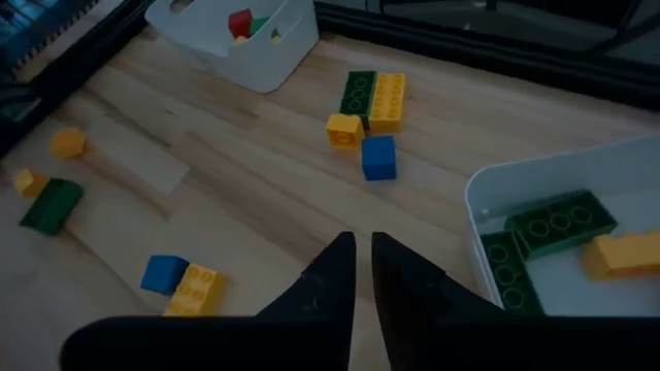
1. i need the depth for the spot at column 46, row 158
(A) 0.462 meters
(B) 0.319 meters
(A)
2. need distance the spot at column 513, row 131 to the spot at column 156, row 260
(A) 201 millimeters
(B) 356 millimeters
(B)
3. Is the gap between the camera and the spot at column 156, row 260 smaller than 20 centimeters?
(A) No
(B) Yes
(A)
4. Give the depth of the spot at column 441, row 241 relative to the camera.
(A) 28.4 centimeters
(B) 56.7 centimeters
(A)
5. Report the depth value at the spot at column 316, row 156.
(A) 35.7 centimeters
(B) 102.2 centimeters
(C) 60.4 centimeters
(A)
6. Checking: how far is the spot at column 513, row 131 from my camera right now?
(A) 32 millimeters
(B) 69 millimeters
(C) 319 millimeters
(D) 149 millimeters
(C)
